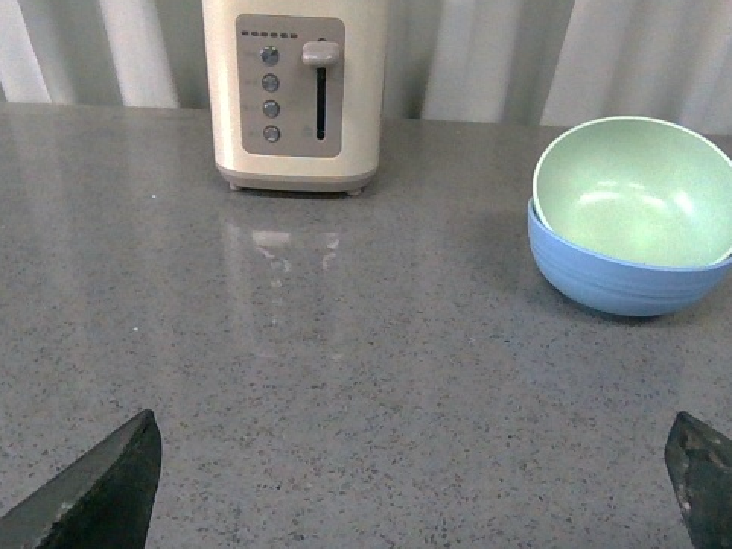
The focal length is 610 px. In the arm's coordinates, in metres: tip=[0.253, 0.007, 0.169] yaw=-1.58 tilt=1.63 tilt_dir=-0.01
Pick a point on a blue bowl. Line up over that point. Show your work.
Blue bowl: at (611, 285)
Where the gripper would land: below the picture
Gap right in the picture ≈ 0.151 m
Gap up in the picture ≈ 0.249 m
Picture right, in the arm's axes = (cos(yaw), sin(yaw)) = (cos(-1.58), sin(-1.58)) = (-0.009, -1.000)
Picture up, in the arm's axes = (-sin(yaw), cos(yaw)) = (1.000, -0.009)
Move = gap right × picture right + gap up × picture up = 0.151 × (-0.009, -1.000) + 0.249 × (1.000, -0.009) = (0.248, -0.153) m
Goal = tip + move = (0.253, 0.007) + (0.248, -0.153) = (0.501, -0.146) m
Length of the move = √(0.248² + (-0.153)²) = 0.291 m
Lined up before the move (within 0.02 m)? 0.291 ≥ 0.02, so no
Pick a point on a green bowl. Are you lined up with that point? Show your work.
Green bowl: at (633, 189)
Where the gripper would land: below the picture
Gap right in the picture ≈ 0.196 m
Gap up in the picture ≈ 0.344 m
Picture right, in the arm's axes = (cos(yaw), sin(yaw)) = (cos(-1.58), sin(-1.58)) = (-0.009, -1.000)
Picture up, in the arm's axes = (-sin(yaw), cos(yaw)) = (1.000, -0.009)
Move = gap right × picture right + gap up × picture up = 0.196 × (-0.009, -1.000) + 0.344 × (1.000, -0.009) = (0.342, -0.199) m
Goal = tip + move = (0.253, 0.007) + (0.342, -0.199) = (0.595, -0.192) m
Length of the move = √(0.342² + (-0.199)²) = 0.396 m
Lined up (within 0.02 m)? 0.396 ≥ 0.02, so no
